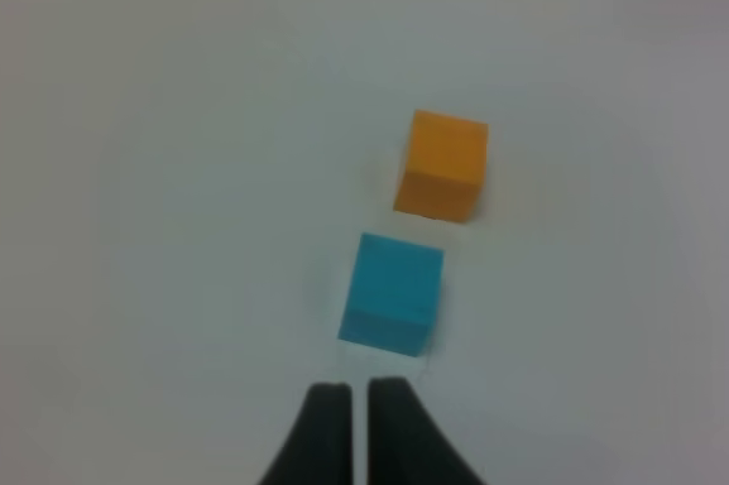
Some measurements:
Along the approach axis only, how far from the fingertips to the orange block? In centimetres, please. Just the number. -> 27.5
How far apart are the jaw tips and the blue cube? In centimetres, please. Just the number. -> 22.5
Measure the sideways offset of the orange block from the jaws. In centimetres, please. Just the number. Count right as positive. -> 6.0
